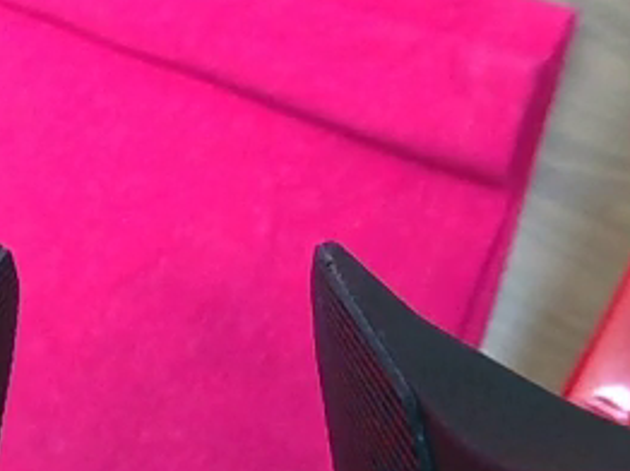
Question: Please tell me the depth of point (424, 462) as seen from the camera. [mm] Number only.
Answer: 81

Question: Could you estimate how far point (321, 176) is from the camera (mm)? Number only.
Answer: 289

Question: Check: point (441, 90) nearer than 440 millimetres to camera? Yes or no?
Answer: Yes

